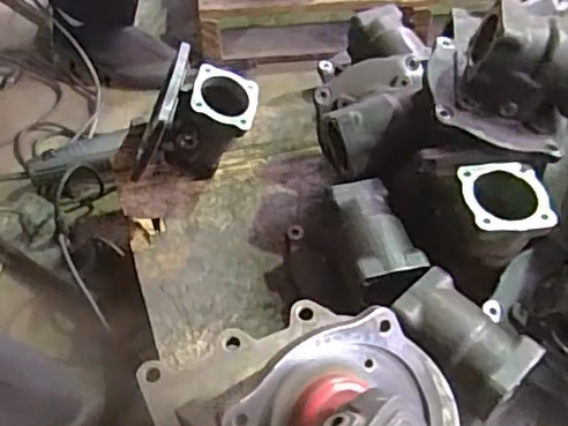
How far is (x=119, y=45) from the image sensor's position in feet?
3.737

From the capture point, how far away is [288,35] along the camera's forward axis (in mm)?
1300

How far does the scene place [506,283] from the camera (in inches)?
28.46

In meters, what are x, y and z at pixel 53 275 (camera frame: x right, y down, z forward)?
(-0.319, 0.087, 0.894)

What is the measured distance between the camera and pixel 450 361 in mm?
642

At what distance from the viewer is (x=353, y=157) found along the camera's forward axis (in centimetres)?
75.8

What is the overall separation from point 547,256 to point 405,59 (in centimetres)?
29.5

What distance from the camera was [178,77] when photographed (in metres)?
0.768

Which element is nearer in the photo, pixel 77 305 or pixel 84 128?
pixel 77 305

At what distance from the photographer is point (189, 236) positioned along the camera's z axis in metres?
0.812

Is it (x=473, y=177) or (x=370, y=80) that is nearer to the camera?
(x=473, y=177)

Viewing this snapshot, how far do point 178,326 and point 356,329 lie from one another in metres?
0.343

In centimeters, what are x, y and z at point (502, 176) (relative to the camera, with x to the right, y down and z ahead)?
(21.9, -3.8, 70.8)

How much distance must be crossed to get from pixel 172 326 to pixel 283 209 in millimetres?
212

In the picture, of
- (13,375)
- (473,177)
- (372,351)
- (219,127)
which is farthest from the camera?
(219,127)

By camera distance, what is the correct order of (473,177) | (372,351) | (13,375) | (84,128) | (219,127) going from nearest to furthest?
(372,351) → (13,375) → (473,177) → (219,127) → (84,128)

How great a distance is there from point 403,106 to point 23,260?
21.91 inches

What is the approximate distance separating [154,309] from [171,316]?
2.3 centimetres

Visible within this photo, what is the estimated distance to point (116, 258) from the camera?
857 mm

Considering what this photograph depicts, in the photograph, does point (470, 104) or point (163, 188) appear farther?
point (163, 188)

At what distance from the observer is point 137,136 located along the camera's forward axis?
2.960ft

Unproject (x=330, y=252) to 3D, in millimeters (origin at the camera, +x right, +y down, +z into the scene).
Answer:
(53, 46, 791)

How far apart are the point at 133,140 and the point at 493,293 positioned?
1.611 feet
